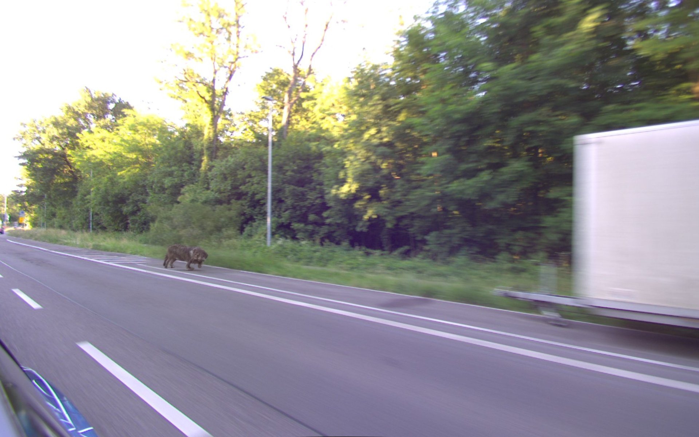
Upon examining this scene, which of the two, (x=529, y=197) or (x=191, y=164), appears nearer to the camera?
(x=529, y=197)

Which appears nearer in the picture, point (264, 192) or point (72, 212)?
point (264, 192)

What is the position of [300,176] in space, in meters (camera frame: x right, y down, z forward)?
(-2.66, -2.47, 22.35)

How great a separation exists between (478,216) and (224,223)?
10.4m

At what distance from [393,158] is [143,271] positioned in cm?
1126

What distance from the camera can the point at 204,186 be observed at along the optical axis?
28006mm

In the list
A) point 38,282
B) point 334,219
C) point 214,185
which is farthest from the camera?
point 214,185

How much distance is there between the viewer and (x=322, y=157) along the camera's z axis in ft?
78.1

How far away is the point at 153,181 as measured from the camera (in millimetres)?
31302

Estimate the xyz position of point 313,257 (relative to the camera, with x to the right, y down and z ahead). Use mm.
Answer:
(-1424, 1801, 16784)

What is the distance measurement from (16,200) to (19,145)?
31269mm

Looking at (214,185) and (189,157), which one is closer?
(214,185)

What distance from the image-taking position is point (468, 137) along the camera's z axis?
40.1 feet

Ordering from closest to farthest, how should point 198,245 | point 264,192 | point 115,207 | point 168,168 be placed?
point 198,245 → point 264,192 → point 168,168 → point 115,207

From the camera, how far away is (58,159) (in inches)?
1987

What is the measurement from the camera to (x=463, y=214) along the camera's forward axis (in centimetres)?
1538

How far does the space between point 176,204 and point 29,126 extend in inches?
1484

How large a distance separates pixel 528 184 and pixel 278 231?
15184 millimetres

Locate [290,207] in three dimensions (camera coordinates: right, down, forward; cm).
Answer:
(-326, -61, 2202)

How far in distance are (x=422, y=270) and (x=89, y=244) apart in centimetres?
2647

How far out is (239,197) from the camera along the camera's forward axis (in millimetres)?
25995

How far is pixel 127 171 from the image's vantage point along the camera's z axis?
37170 mm

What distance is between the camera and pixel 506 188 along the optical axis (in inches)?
476
